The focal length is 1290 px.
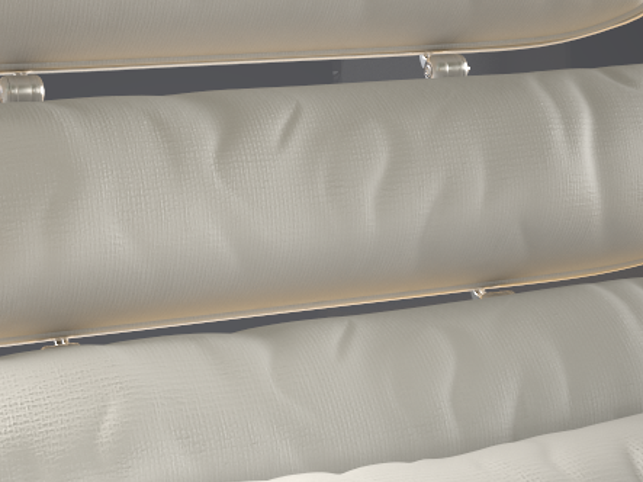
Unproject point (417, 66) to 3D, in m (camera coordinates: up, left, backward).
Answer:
(0.20, -0.11, -1.48)

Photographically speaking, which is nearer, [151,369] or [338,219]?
[151,369]

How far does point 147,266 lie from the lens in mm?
670

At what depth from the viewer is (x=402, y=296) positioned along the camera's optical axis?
0.80 meters

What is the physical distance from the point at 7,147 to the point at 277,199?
15cm

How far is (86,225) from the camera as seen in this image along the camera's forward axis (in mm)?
645

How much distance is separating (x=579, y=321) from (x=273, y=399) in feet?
0.62

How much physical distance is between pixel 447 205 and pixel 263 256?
11 centimetres

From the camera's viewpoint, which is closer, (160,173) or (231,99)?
(160,173)

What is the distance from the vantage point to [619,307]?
0.73 metres

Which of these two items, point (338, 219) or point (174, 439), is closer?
point (174, 439)

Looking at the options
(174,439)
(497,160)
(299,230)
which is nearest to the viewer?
(174,439)

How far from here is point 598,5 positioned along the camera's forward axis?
33.8 inches

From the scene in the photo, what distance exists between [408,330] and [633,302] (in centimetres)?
14

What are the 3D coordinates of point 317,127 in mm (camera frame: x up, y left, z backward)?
(63, 3, -720)

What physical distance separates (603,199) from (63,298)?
331 millimetres

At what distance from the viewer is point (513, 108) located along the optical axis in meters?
0.77

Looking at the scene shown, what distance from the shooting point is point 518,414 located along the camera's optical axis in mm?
678

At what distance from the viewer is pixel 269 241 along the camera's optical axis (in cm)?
70

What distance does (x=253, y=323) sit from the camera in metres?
1.37

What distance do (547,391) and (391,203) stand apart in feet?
0.44

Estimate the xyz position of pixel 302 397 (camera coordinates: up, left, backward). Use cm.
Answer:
(-8, 1, -64)

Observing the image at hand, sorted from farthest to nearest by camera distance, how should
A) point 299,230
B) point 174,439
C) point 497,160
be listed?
point 497,160, point 299,230, point 174,439
